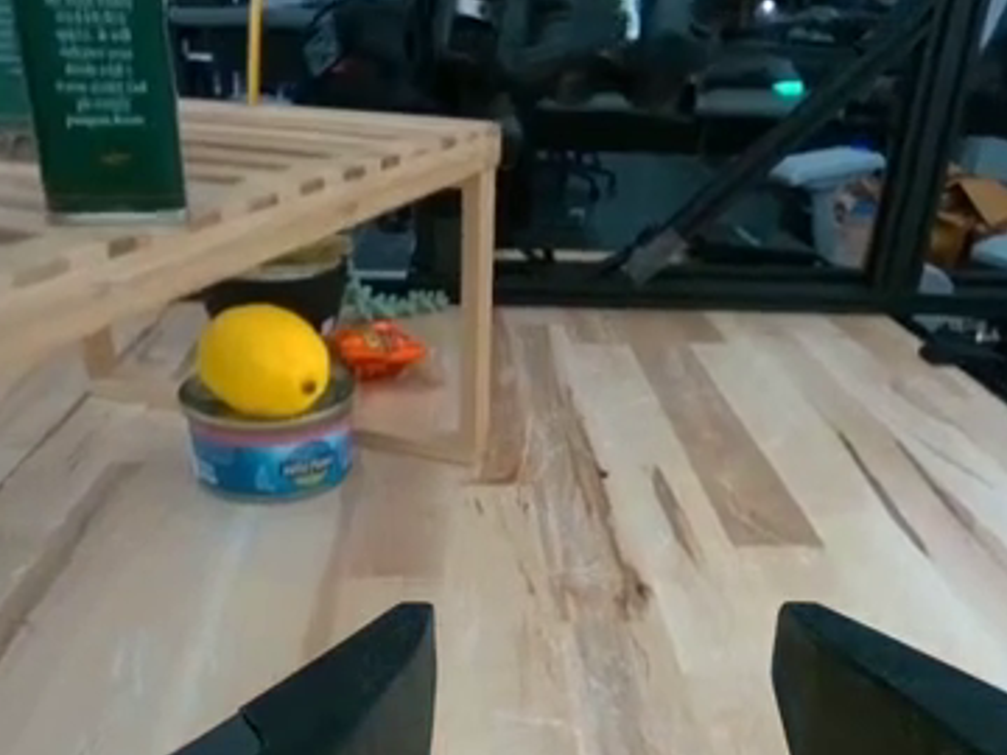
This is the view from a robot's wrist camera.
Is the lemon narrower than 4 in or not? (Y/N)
Y
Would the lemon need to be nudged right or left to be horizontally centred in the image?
Right
